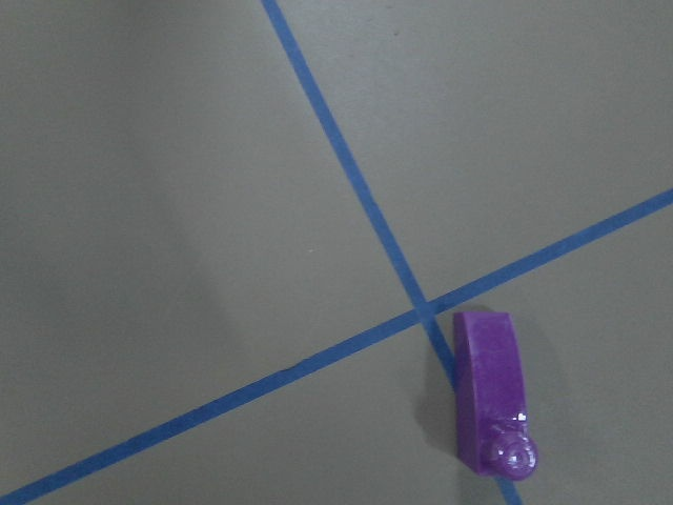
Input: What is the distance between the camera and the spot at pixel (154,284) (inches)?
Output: That's 12.5in.
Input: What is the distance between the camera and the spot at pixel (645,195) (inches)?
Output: That's 13.5in.
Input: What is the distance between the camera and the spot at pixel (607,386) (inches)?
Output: That's 12.7in.
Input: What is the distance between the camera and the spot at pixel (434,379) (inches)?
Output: That's 12.6in.
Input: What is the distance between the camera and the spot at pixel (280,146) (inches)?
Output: That's 13.1in.
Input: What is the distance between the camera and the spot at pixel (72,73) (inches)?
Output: That's 13.1in.
